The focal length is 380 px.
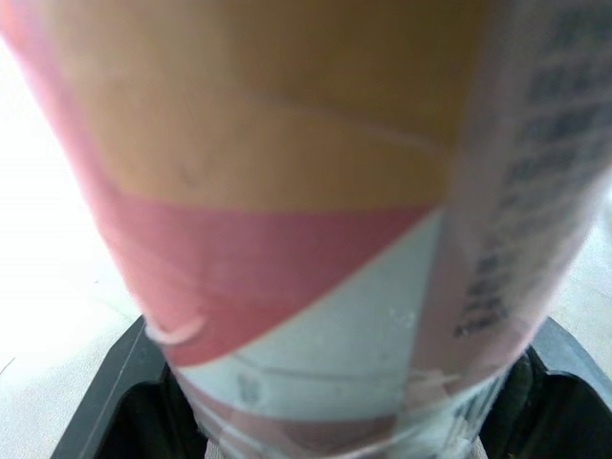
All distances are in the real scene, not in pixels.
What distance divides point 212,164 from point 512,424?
0.218 ft

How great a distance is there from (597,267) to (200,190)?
0.120 meters

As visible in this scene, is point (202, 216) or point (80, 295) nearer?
point (202, 216)

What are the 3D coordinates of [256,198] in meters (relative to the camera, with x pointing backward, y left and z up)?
(-0.050, 0.007, 0.004)

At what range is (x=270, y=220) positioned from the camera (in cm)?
5.1

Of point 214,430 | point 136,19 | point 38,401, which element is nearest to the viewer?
point 136,19

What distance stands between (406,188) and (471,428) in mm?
48

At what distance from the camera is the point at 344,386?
6.0cm

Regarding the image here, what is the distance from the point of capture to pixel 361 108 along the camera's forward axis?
0.047 meters

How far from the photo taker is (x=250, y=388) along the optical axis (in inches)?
2.40

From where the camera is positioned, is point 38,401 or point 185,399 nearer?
point 185,399

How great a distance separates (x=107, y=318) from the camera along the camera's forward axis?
0.353ft

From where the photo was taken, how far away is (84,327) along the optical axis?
10.6 cm

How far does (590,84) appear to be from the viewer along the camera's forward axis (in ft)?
0.202

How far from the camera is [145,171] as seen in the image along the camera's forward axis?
0.055 m

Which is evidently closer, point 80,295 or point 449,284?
point 449,284

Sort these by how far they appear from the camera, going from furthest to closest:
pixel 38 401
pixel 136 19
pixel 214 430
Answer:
pixel 38 401
pixel 214 430
pixel 136 19

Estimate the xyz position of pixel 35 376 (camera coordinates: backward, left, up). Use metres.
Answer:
(-0.096, 0.070, -0.038)

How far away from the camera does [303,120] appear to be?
4.7 cm

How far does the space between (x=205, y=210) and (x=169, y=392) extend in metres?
0.034

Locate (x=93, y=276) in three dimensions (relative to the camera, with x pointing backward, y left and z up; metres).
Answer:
(-0.119, 0.068, -0.015)

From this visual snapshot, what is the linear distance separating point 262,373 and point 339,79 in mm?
45
